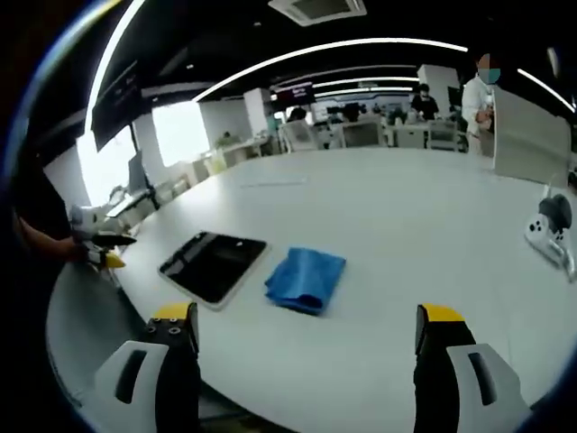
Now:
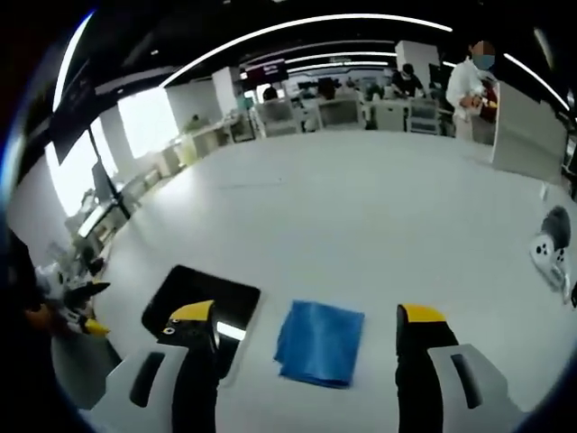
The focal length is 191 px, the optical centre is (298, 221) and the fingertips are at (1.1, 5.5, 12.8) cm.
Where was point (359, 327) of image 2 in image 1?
[340, 266]
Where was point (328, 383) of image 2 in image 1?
[306, 306]
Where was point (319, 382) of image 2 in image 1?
[299, 307]
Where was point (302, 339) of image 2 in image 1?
[291, 273]
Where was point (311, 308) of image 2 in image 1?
[303, 253]
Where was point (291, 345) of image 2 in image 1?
[281, 276]
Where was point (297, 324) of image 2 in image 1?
[290, 263]
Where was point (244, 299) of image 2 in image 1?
[252, 247]
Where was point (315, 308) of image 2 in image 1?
[306, 253]
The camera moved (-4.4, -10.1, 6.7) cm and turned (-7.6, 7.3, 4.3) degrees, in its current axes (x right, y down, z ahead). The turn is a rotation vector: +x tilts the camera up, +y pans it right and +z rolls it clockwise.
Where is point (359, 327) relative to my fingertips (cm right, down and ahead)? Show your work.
Same point in image 1: (340, 266)
Lens distortion: too large to triangulate
Depth by eye ~ 19.8 cm
Right of the camera ~ 7.3 cm
Down from the camera ~ 12.9 cm
From the fingertips = (right, down, depth) - fingertips = (7.3, 12.9, 19.8) - (1.1, 5.5, 12.8) = (6.2, 7.4, 7.0) cm
Between the fingers? no
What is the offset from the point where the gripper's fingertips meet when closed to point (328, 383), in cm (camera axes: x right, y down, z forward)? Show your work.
Same point in image 1: (306, 306)
Lens distortion: too large to triangulate
Depth by eye ~ 14.5 cm
Right of the camera ~ 3.1 cm
Down from the camera ~ 17.2 cm
From the fingertips = (right, down, depth) - fingertips = (3.1, 17.2, 14.5) - (1.1, 5.5, 12.8) = (2.0, 11.7, 1.7) cm
Between the fingers? no
